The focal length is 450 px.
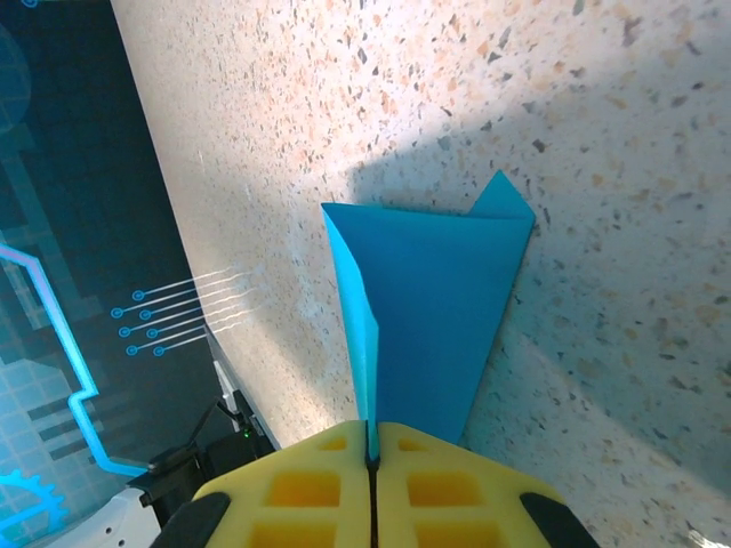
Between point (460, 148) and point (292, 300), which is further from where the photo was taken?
point (292, 300)

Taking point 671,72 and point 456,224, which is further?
point 456,224

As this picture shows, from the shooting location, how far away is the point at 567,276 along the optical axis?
0.287 feet

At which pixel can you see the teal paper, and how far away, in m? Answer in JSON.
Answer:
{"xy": [428, 309], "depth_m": 0.109}

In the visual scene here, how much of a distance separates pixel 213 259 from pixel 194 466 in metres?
0.239

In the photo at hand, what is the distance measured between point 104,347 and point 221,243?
0.479 meters

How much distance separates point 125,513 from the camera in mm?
446

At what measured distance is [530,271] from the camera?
0.095m

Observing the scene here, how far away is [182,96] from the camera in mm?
360

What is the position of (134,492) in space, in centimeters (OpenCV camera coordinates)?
(-24.4, 22.5, 46.4)

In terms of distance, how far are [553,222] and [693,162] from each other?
2.6 centimetres

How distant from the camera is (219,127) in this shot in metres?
0.285

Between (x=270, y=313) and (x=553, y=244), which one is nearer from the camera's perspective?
(x=553, y=244)

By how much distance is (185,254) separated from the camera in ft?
2.517

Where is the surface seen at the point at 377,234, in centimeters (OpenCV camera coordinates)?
(0.3, -1.1, 11.4)

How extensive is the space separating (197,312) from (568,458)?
790mm

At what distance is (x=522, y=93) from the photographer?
0.083 meters

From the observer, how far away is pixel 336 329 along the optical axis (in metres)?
0.211
